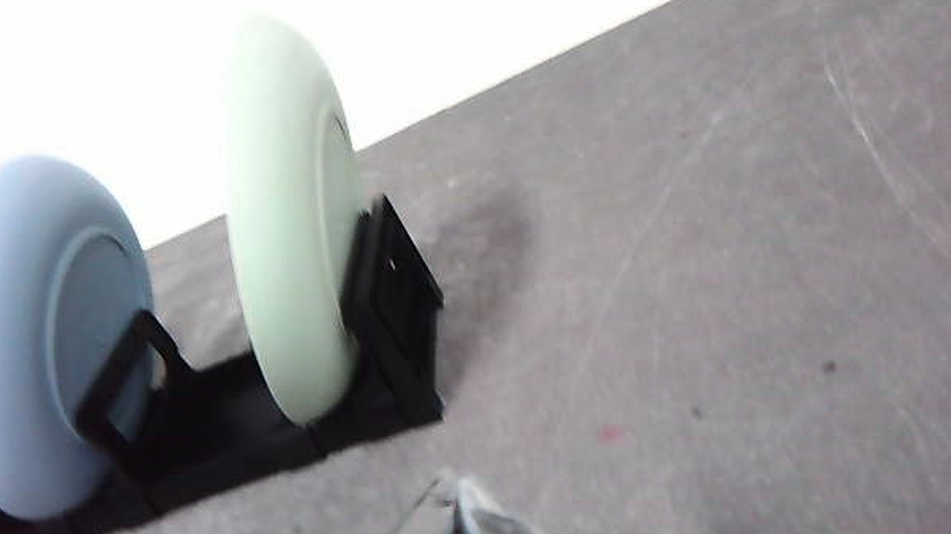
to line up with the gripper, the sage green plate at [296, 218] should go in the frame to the right.
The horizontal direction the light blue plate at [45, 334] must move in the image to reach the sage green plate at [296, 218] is right.
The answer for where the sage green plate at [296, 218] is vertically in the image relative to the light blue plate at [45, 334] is up.
